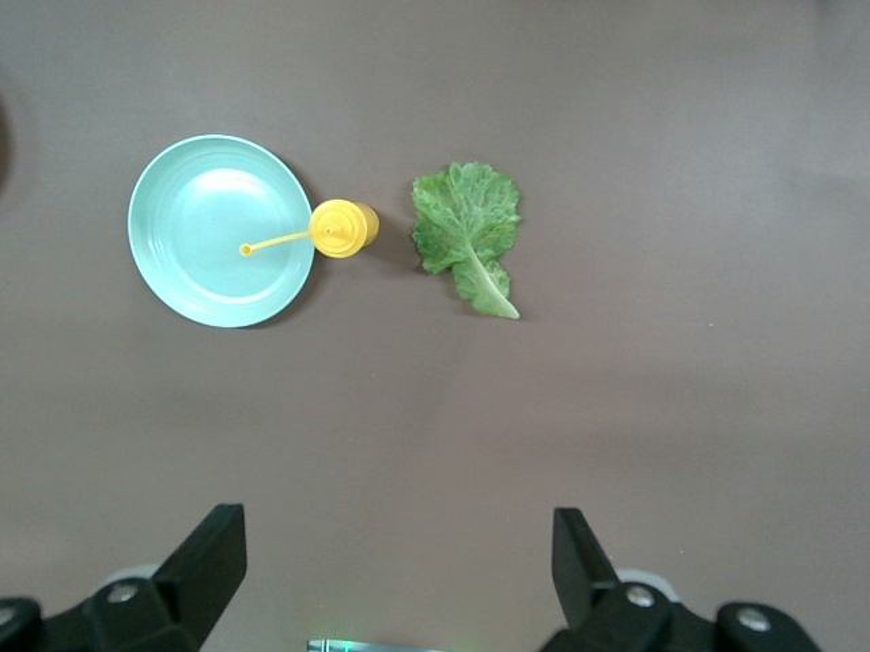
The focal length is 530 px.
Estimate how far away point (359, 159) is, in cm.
55.4
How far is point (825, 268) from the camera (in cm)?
56.2
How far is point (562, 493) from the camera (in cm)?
62.0
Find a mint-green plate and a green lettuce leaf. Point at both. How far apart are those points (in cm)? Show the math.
Mint-green plate: pixel (215, 193), depth ≈ 55.8 cm
Green lettuce leaf: pixel (466, 203), depth ≈ 54.6 cm
Difference in the image plane ≈ 26.8 cm
Depth difference = 55.8 - 54.6 = 1.2 cm
Distance = √(difference in the image plane² + depth difference²) = √(26.8² + 1.2²) = 26.8 cm
